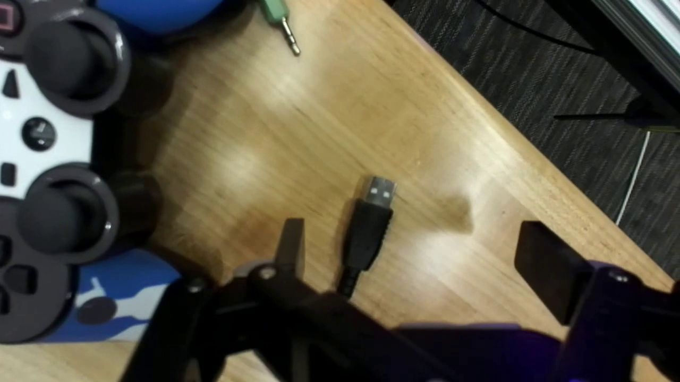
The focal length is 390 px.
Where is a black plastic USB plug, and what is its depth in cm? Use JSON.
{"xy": [370, 227], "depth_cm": 17.0}
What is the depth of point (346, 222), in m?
0.18
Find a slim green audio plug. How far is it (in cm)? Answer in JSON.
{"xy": [275, 16], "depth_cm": 15.6}
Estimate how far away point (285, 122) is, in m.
0.17
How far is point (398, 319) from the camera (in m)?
0.19
